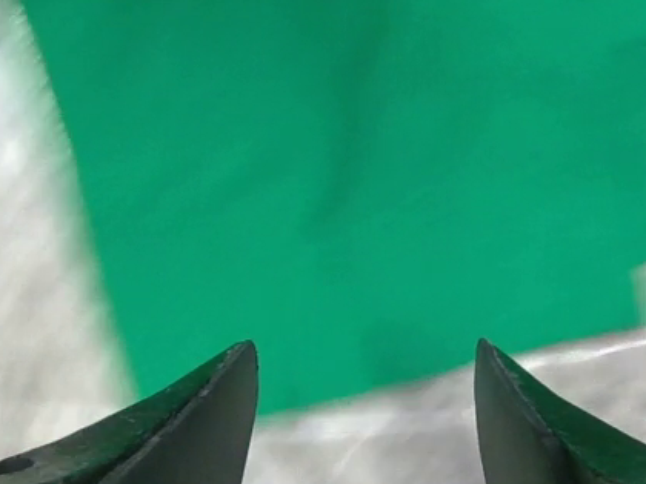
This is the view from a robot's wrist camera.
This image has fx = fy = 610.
the green cloth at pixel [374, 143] distance from fingertips (metres) ... 0.110
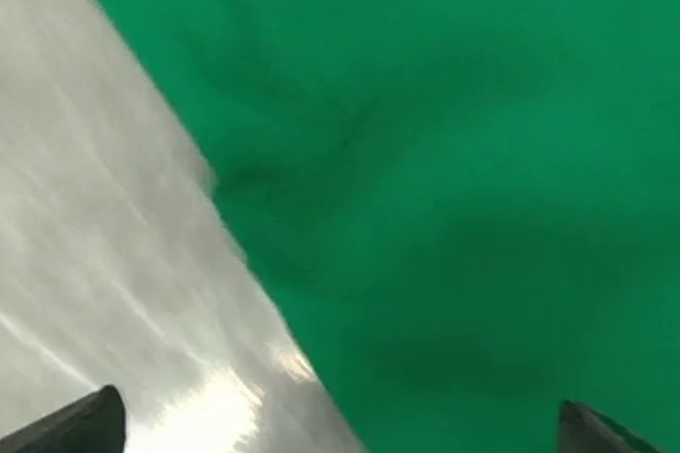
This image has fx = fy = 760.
the green cloth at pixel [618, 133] distance from fingertips (metres) ... 0.190
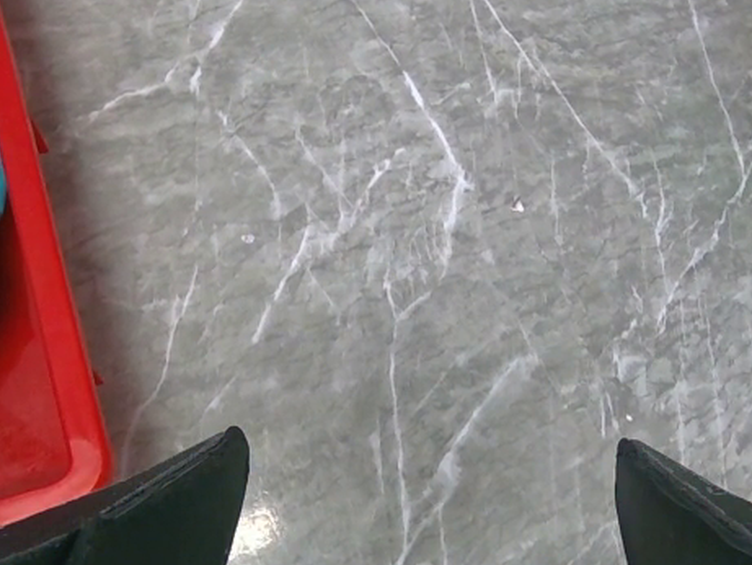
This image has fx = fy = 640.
the red tray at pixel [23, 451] distance from fingertips (metres) ... 0.263
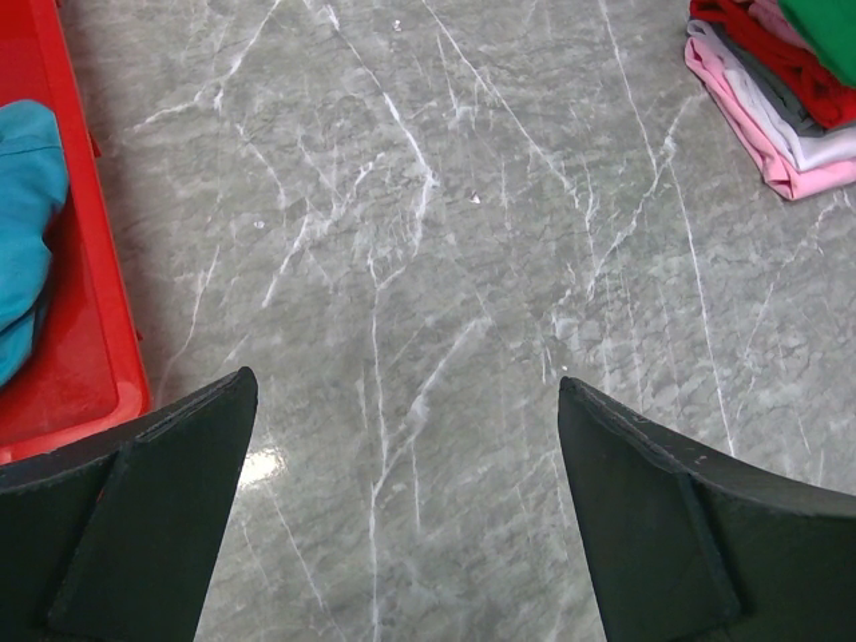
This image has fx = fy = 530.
the red tray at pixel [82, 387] distance from fingertips (metres) ... 0.269
